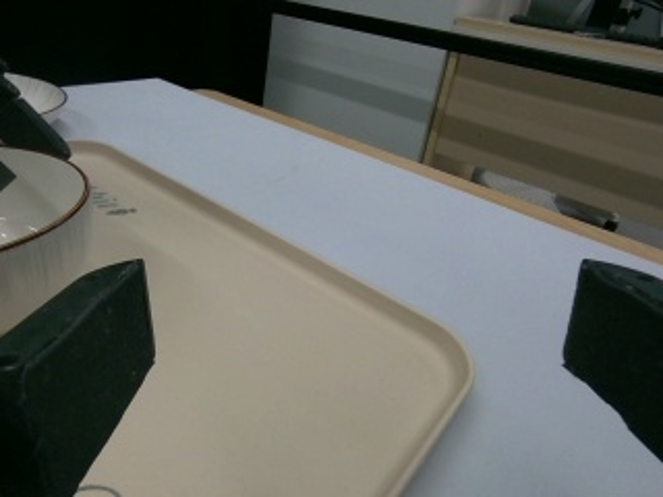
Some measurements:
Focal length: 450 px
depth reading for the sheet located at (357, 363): 22.2cm
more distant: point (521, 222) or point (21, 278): point (521, 222)
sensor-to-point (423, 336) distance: 24.1cm
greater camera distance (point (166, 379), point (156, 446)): point (166, 379)
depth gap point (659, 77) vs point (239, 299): 61.8cm
